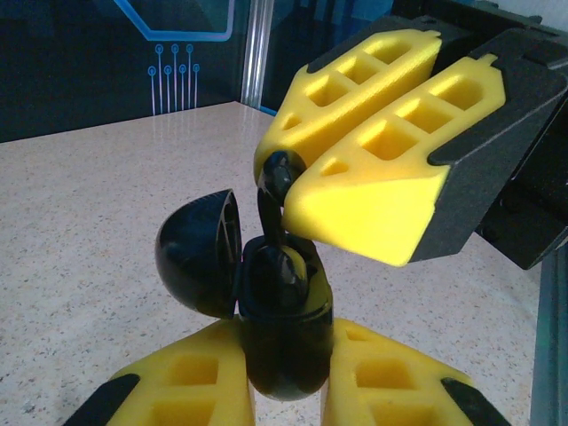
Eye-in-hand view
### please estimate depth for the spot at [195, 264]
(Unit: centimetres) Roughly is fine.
6 centimetres, roughly.

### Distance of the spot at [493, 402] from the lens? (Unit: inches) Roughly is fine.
Looks like 11 inches.

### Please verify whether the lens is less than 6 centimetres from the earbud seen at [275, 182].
no

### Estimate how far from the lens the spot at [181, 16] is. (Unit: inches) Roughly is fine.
26 inches from the camera.

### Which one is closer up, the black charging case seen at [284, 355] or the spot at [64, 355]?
That would be the black charging case seen at [284, 355].

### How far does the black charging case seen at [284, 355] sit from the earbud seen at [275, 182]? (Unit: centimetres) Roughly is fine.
Around 4 centimetres, point to point.

